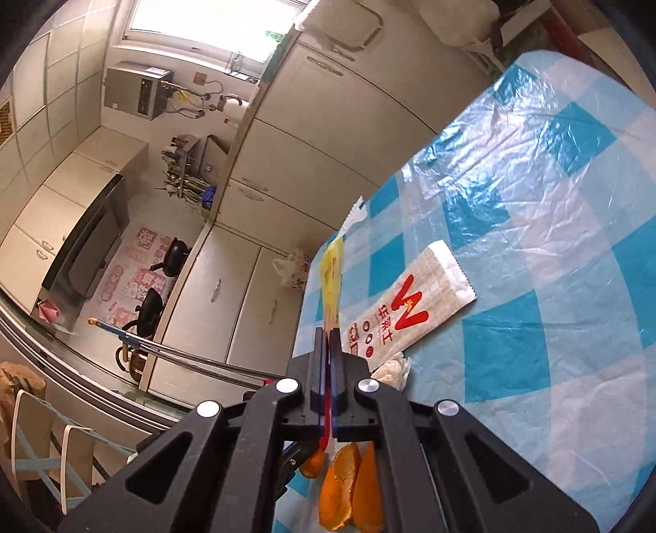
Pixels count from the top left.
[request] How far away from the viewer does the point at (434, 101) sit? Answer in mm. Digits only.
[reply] 685
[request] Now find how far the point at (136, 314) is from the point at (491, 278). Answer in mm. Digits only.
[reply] 1696
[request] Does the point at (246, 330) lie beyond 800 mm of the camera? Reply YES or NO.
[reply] YES
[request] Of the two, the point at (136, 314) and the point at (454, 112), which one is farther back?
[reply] point at (136, 314)
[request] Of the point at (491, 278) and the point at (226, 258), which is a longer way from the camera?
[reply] point at (226, 258)
